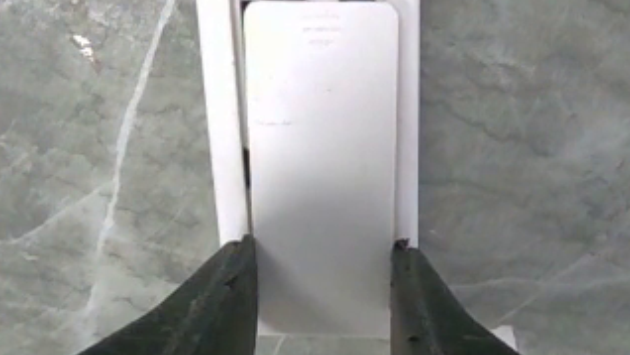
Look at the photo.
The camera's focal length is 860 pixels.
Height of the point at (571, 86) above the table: 0 cm
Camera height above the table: 15 cm
